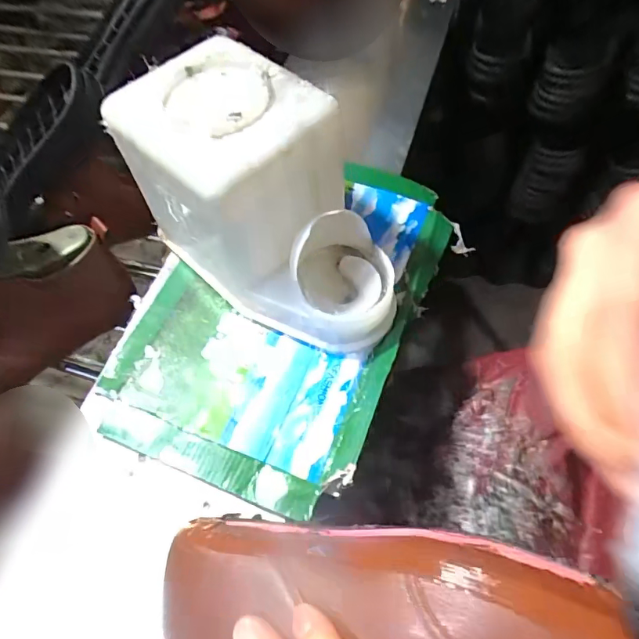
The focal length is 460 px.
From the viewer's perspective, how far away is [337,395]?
39.6 cm

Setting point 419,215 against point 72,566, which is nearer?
point 72,566

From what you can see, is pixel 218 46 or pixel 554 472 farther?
pixel 554 472

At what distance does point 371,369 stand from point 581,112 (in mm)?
603

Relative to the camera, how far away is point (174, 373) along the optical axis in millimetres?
414

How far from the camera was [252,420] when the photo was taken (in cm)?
39.2

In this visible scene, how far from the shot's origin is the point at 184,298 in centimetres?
46.3

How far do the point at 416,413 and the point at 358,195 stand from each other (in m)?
0.25

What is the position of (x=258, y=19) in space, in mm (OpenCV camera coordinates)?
(-98, -484, 746)

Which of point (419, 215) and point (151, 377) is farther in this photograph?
point (419, 215)

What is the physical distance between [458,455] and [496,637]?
29.1cm

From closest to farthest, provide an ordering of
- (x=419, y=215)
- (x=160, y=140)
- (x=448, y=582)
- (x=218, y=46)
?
(x=448, y=582), (x=160, y=140), (x=218, y=46), (x=419, y=215)

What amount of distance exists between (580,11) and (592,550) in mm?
895

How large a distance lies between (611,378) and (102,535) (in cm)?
37.9

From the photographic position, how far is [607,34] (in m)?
0.76

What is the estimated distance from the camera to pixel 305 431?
15.13 inches

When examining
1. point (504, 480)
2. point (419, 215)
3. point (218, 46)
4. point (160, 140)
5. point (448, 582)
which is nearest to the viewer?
point (448, 582)

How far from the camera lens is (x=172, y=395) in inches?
15.82

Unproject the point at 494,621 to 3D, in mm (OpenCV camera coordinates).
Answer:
(70, 120, 184)

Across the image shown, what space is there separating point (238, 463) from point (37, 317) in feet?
0.80

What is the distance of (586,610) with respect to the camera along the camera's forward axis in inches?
7.05

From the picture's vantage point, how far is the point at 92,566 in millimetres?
362

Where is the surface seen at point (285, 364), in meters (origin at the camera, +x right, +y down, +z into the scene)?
(-0.031, 0.041, 0.416)
